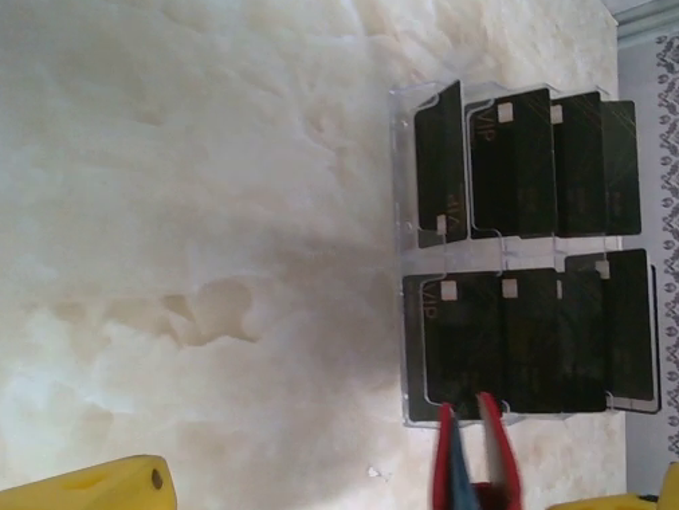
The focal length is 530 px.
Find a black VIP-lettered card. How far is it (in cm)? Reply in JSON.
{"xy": [440, 167], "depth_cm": 29.5}
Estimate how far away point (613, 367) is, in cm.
31.3
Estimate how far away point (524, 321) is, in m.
0.312
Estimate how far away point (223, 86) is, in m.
0.221
